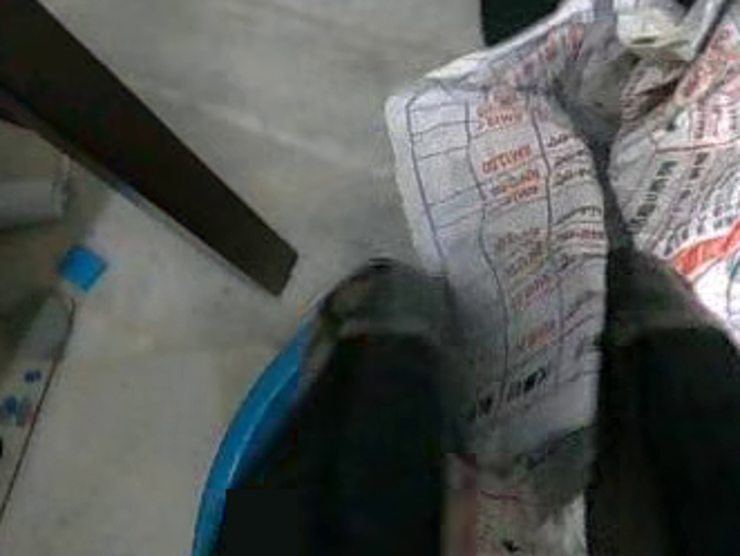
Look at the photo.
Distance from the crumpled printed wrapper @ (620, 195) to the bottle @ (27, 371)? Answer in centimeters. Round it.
71 cm.

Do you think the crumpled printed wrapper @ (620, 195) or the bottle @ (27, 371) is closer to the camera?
The crumpled printed wrapper.

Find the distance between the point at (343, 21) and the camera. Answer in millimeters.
757 mm.

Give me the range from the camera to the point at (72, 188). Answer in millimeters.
791 mm.

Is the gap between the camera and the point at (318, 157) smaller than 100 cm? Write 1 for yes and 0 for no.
1

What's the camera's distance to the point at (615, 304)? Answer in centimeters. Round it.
8 cm.

